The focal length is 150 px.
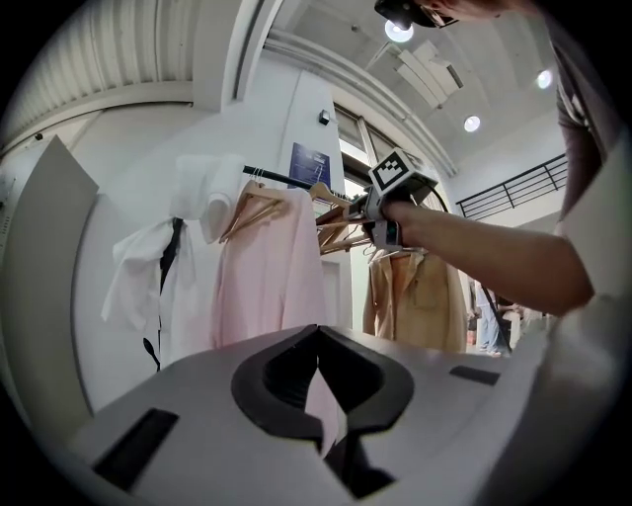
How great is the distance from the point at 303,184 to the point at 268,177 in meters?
0.13

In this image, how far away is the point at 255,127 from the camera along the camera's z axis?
88.2 cm

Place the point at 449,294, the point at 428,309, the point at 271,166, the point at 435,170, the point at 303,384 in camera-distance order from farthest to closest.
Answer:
1. the point at 435,170
2. the point at 271,166
3. the point at 428,309
4. the point at 449,294
5. the point at 303,384

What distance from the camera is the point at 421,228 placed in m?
0.20

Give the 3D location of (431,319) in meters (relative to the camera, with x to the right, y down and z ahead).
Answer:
(0.480, 0.282, 0.505)

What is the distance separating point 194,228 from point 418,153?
5.07m

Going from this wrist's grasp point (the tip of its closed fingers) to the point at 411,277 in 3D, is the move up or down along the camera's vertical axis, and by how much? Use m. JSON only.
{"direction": "down", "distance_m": 0.059}

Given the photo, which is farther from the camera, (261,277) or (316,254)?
(261,277)

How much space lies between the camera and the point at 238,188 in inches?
14.50

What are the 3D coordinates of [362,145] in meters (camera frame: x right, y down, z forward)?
(0.867, -2.008, 2.382)

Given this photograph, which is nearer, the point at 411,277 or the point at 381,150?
the point at 411,277

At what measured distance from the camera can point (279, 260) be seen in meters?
0.26

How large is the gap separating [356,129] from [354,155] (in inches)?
47.40

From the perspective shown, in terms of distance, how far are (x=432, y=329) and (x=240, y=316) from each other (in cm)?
70.4

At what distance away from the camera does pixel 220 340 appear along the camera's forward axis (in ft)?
1.15

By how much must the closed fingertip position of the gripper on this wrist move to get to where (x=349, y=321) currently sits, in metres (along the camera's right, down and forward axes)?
(0.184, 0.357, 0.717)

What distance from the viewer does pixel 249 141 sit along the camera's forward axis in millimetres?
829

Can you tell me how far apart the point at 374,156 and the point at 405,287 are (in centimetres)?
236.0

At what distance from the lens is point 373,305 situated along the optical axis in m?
0.82

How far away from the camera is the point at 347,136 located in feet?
7.34

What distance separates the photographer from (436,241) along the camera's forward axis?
0.18 metres

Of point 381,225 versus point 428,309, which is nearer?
point 381,225

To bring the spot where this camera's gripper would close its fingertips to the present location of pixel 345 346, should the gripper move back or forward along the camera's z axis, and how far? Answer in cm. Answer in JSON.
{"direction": "back", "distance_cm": 3.5}

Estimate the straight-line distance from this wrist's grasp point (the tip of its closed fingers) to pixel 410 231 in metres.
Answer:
0.20

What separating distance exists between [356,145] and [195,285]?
299.1 centimetres

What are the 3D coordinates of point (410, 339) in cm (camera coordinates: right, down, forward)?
(41.2, 38.3, 53.9)

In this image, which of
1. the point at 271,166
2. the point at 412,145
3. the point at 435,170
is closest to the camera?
the point at 271,166
